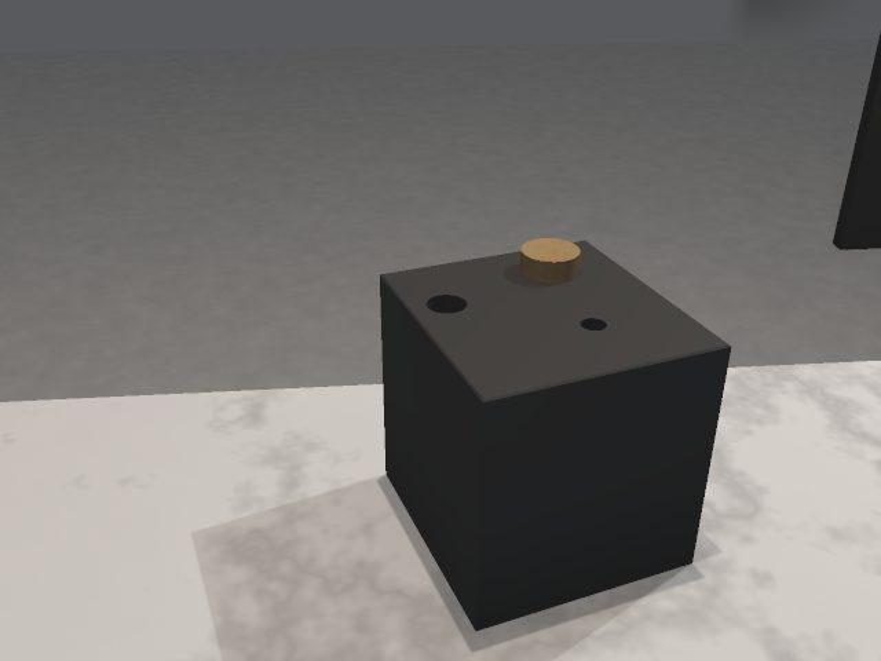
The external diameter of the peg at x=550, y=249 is 1.7 centimeters.
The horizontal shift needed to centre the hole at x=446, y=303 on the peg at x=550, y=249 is 3.6 centimeters.
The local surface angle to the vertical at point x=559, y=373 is 90°.
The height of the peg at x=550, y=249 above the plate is 0.7 centimeters.
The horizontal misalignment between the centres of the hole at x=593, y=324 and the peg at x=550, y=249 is 3.3 centimeters.
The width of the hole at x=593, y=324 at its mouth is 0.7 centimeters.
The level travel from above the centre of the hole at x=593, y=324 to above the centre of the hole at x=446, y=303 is 3.9 centimeters.
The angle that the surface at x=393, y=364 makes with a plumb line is 0°.
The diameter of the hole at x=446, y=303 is 1.1 centimeters.
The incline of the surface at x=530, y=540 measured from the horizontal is 90°.
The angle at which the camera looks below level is 29°.
